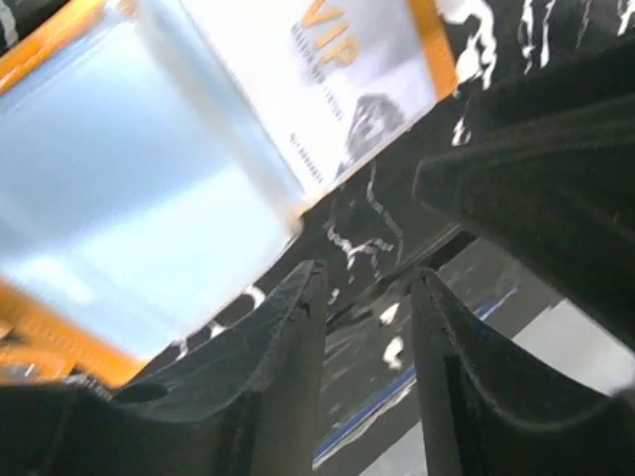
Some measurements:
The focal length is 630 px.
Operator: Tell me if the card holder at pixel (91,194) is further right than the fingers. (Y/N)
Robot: N
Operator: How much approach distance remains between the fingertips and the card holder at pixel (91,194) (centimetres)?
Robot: 2.0 cm
